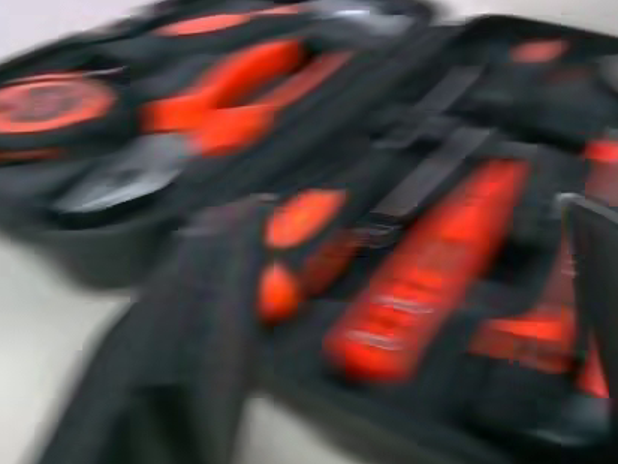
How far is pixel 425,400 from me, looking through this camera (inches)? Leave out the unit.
5.4
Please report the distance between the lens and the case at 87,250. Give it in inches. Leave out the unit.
7.0
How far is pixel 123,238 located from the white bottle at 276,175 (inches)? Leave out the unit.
Can't see any white bottle
